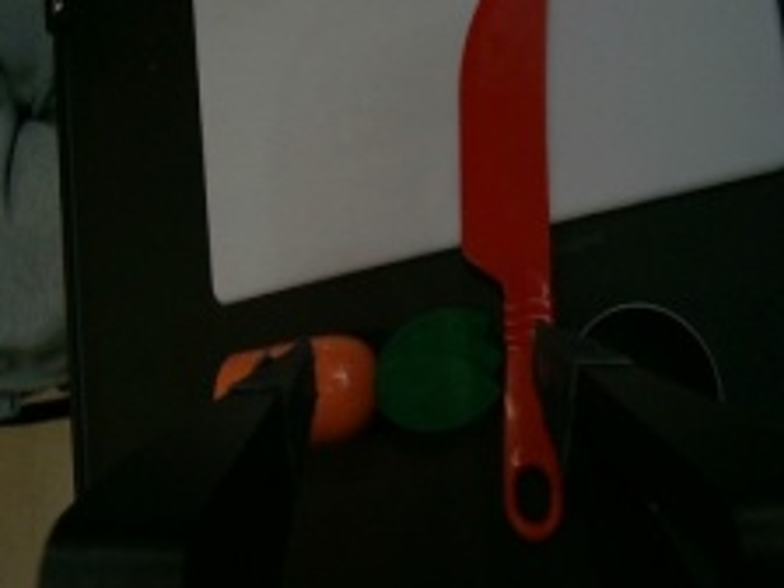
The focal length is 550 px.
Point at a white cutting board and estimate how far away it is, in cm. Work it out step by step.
Pixel: (334, 1)
Edges: (202, 74), (778, 35)
Apparent span = √((778 - 202)² + (74 - 35)²) = 577 px
Physical span ≈ 26.8 cm
Depth = focal length × physical span / apparent span = 550 × 26.8 / 577 = 25.5 cm
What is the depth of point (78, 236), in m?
0.32
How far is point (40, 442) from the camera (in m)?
1.17
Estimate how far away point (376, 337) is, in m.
0.26
